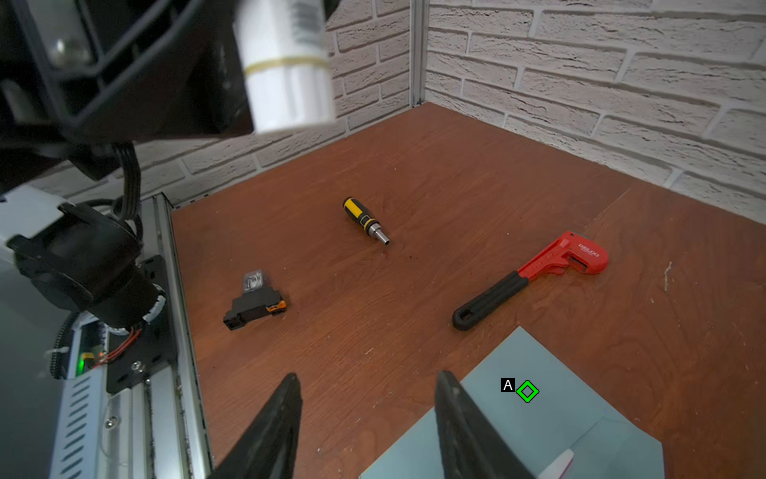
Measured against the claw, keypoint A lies right.
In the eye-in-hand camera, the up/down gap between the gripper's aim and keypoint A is 16.1 cm down.
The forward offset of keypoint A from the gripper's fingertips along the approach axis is 10.7 cm.
